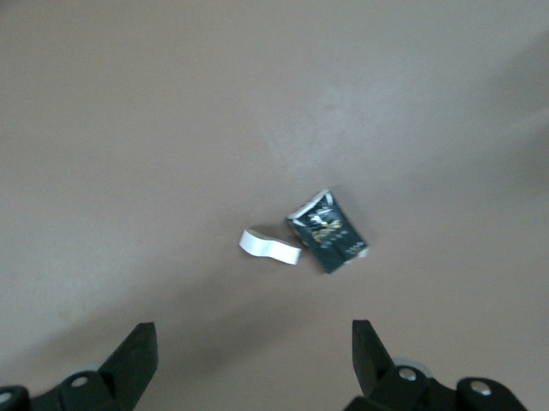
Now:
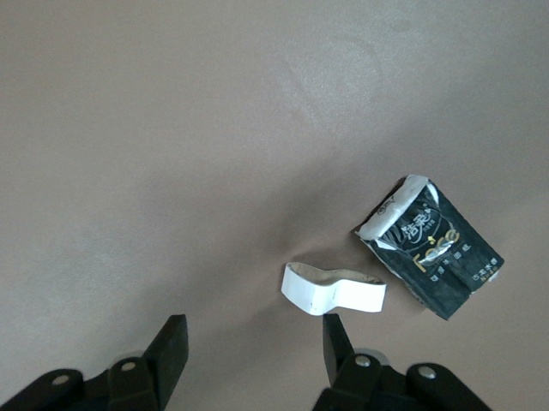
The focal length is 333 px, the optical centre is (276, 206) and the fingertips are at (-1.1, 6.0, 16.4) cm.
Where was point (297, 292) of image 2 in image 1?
[246, 242]
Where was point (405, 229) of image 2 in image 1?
[310, 215]
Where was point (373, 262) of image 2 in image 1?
[296, 237]
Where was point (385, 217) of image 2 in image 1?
[302, 208]
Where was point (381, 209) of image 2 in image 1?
[303, 205]
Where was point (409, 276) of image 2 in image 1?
[311, 244]
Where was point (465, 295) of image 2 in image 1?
[341, 261]
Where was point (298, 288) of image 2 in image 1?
[247, 240]
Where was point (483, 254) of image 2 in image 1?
[354, 238]
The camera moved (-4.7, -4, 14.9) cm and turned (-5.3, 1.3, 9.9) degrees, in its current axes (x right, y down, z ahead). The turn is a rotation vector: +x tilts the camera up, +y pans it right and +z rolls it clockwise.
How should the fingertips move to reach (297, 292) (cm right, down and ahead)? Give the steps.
In image 1: (246, 242)
Lens distortion: small
Without the rotation = (246, 242) rotated by (5.3, -1.3, -9.9) degrees = (243, 216)
Parallax in y = 216 - 292 = -76 px
Pixels from centre = 216 - 206 = 10 px
Depth = (focal length * move down - pixels from centre * move ahead) / parallax = (333 * (-4) - 10 * 14.9) / (-76) = (-1332 - 149) / (-76) = -1481 / (-76) = 19.5 cm
Right of the camera = (x - centre x) * depth / focal length = (297 - 276) * 19.5 / 333 = 1.2 cm
Down from the camera = (y - centre y) * depth / focal length = (292 - 206) * 19.5 / 333 = 5.0 cm
From the fingertips = (right, down, depth) - fingertips = (1.2, 5.0, 19.5) - (-1.1, 6.0, 16.4) = (2.3, -1.0, 3.1) cm
Would the fingertips close on that exact spot? no
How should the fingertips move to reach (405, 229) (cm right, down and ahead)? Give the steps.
In image 1: (310, 215)
Lens distortion: small
Without the rotation = (310, 215) rotated by (5.3, -1.3, -9.9) degrees = (301, 179)
Parallax in x = 301 - 405 = -104 px
Pixels from centre = 301 - 276 = 25 px
Depth = (focal length * move right - pixels from centre * move ahead) / parallax = (333 * (-4.7) - 25 * 14.9) / (-104) = (-1565.1 - 372.5) / (-104) = -1937.6 / (-104) = 18.6 cm
Right of the camera = (x - centre x) * depth / focal length = (405 - 276) * 18.6 / 333 = 7.2 cm
Down from the camera = (y - centre y) * depth / focal length = (229 - 206) * 18.6 / 333 = 1.3 cm
From the fingertips = (right, down, depth) - fingertips = (7.2, 1.3, 18.6) - (-1.1, 6.0, 16.4) = (8.3, -4.7, 2.2) cm
Would the fingertips close on that exact spot? no
